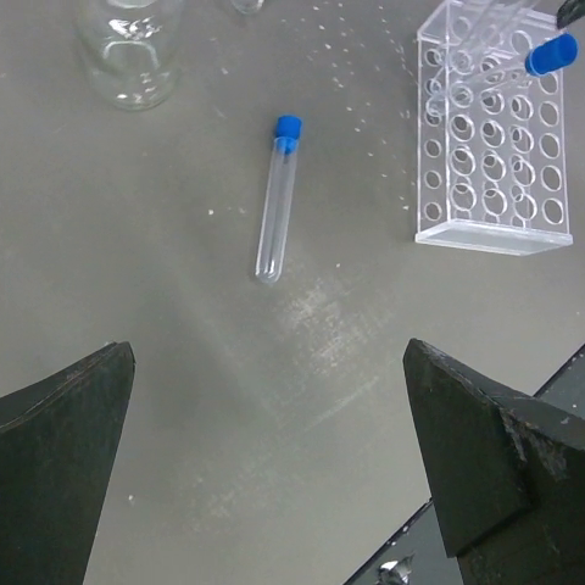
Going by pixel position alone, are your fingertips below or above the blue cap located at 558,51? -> Below.
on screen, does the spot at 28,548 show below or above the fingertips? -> Below.
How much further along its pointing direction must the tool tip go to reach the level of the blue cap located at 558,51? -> 118 mm.
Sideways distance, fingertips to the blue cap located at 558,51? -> Right: 118 mm.
